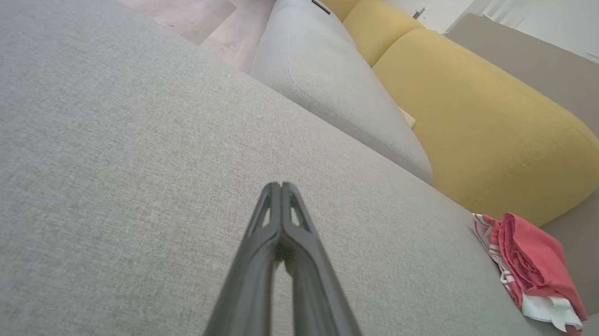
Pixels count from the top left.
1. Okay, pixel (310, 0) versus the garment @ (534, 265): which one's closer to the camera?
garment @ (534, 265)
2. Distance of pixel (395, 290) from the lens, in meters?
0.258
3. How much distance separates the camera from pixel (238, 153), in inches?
9.9
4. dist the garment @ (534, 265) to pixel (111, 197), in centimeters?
54.2
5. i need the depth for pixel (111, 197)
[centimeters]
15.6
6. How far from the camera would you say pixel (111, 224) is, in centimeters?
14.7
